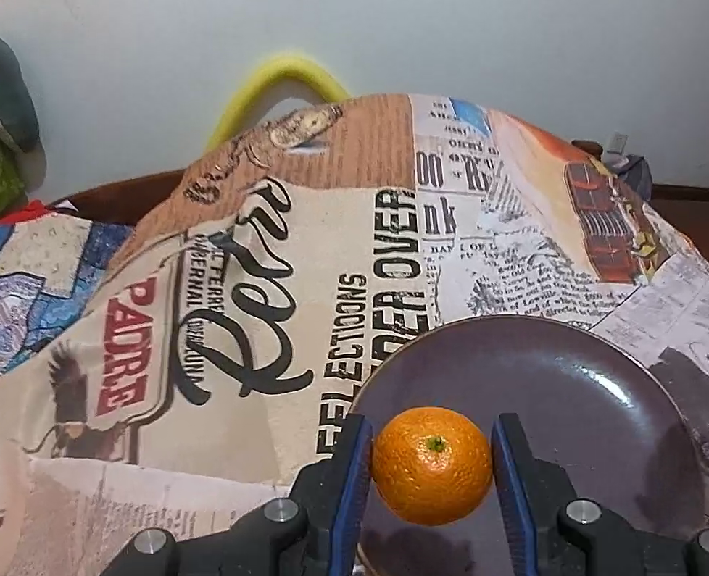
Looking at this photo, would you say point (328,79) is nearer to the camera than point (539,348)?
no
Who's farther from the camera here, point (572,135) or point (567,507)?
point (572,135)
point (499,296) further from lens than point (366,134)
no
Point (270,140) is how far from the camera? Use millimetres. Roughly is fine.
538 mm
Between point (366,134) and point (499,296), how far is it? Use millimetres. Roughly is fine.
271 mm
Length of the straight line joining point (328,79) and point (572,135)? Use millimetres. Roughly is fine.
926 mm
